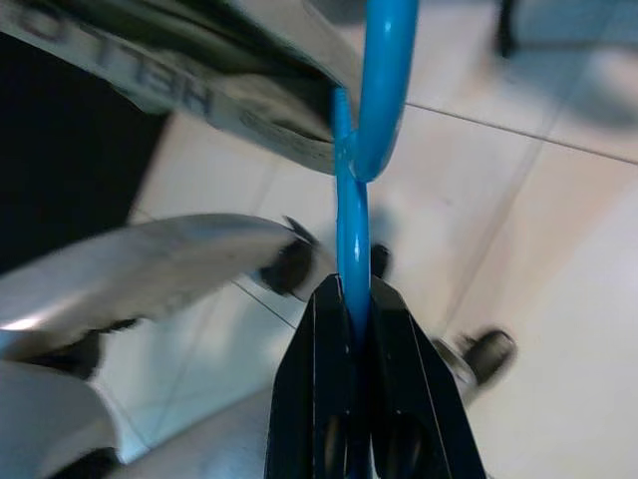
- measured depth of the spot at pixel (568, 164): 26.2 inches
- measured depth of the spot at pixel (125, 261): 14.2 inches
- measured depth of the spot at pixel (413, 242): 30.7 inches
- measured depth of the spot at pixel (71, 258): 13.8 inches
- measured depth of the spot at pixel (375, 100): 2.7 inches
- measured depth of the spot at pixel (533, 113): 28.0 inches
